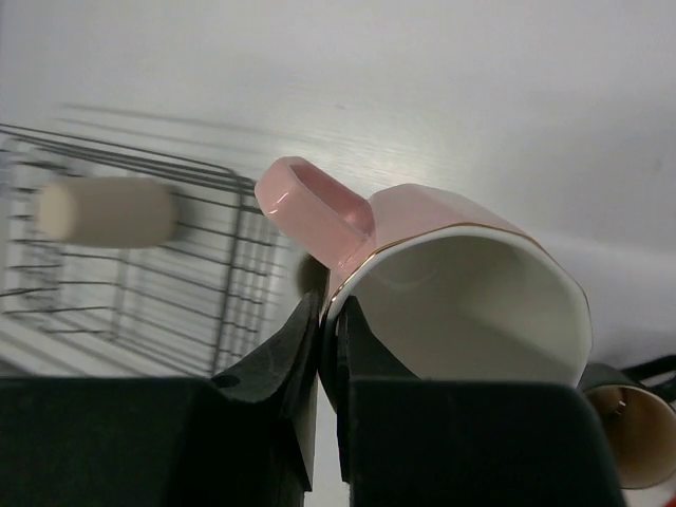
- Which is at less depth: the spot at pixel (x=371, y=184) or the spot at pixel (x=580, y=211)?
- The spot at pixel (x=580, y=211)
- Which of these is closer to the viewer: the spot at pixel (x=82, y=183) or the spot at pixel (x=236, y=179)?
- The spot at pixel (x=82, y=183)
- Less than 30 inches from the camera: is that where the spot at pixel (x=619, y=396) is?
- Yes
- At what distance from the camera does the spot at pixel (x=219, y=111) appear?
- Approximately 17.6 inches
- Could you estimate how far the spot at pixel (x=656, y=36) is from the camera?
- Approximately 12.0 inches
